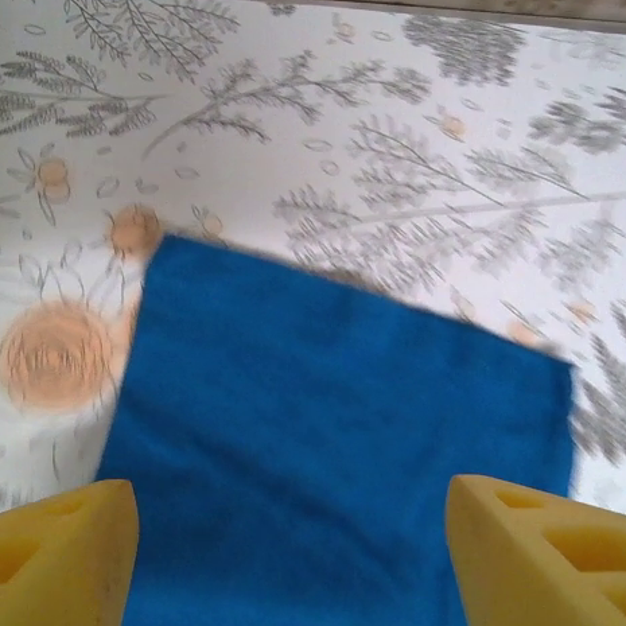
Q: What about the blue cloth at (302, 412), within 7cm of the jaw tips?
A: nope
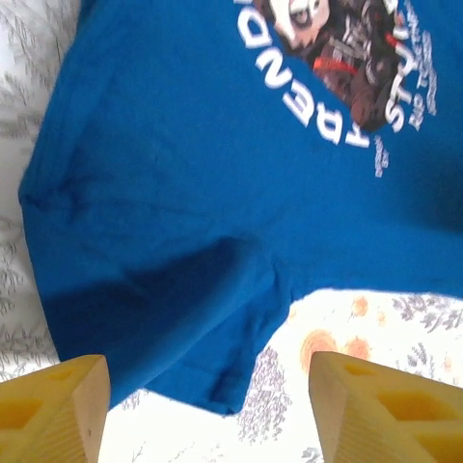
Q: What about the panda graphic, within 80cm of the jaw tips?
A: yep
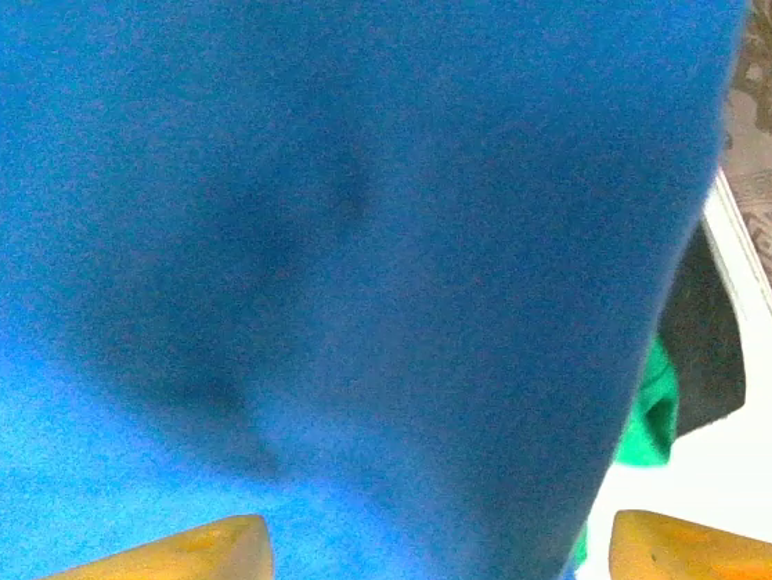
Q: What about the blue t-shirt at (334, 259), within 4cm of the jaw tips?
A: nope
